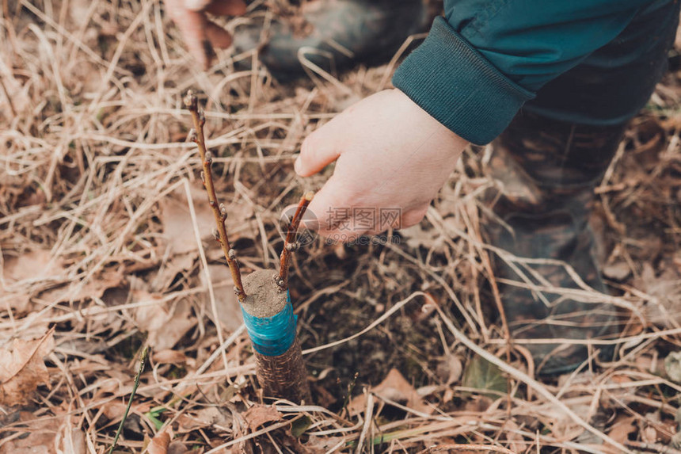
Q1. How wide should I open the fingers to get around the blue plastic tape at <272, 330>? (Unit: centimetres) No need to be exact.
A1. I'd estimate 4 cm.

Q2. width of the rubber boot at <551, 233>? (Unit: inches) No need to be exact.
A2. That'd be about 5 in.

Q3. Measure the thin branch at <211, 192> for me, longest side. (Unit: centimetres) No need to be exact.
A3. I'd guess 13 cm.

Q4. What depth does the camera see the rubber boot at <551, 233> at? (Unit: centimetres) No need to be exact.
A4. About 79 cm from the camera.

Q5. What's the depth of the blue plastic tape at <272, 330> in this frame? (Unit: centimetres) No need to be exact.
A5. Roughly 48 cm from the viewpoint.

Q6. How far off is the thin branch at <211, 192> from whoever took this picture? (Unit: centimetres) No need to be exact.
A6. Approximately 44 cm.

